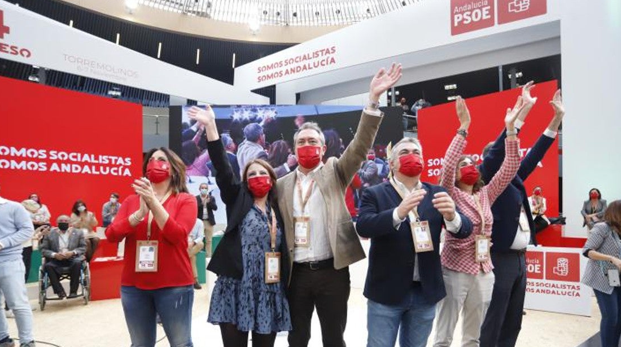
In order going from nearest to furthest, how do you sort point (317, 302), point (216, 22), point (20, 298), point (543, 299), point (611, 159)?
point (317, 302) → point (20, 298) → point (543, 299) → point (611, 159) → point (216, 22)

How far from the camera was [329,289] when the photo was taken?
1.80 m

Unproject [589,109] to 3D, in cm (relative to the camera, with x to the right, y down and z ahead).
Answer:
(399, -92, 592)

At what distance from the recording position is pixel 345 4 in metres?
11.1

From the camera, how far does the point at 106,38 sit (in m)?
12.2

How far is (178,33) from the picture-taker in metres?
12.0

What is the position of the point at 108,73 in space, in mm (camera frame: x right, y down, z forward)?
(-3721, -1852, 7822)

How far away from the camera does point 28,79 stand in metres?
10.7

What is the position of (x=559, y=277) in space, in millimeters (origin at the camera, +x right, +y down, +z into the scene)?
(2787, 1170, 4609)

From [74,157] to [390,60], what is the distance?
6.17 metres

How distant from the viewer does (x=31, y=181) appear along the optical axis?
6.69 metres

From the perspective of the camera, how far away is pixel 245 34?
40.6 feet

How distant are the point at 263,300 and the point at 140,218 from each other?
2.19ft

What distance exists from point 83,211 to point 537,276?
6.22 meters

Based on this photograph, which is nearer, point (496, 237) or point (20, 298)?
point (496, 237)

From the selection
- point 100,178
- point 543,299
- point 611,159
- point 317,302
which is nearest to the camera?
point 317,302

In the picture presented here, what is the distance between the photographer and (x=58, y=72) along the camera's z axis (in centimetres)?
1101

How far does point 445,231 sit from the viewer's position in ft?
7.40

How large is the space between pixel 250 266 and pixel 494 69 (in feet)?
30.7

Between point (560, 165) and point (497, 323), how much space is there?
8907 millimetres

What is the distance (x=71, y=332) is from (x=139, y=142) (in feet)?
16.7

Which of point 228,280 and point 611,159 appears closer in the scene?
point 228,280

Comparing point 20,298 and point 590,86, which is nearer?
point 20,298
